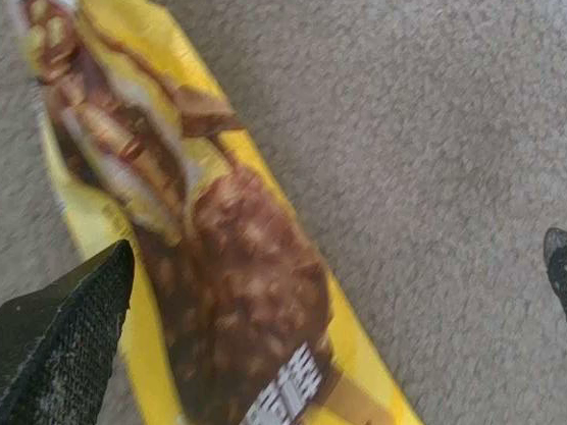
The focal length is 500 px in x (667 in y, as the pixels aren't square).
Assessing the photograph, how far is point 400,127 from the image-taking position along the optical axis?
153mm

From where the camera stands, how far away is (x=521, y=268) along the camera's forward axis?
154 millimetres

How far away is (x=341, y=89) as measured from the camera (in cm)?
15.2

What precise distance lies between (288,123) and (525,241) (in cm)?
8.0

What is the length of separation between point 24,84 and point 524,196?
154 millimetres

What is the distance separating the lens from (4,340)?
0.09 metres

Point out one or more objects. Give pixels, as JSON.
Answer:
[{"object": "yellow ice-cream wrapper", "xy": [213, 281]}]

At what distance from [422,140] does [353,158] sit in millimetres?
22

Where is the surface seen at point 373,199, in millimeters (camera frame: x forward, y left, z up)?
(151, -28, 3)

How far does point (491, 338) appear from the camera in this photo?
152 mm

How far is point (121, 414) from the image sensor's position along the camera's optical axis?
144 mm

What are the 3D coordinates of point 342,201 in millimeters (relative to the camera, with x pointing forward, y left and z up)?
(150, -18, 3)

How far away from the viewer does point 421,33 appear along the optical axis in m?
0.15

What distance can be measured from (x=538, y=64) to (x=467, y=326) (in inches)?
2.65

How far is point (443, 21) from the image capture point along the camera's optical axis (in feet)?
0.51
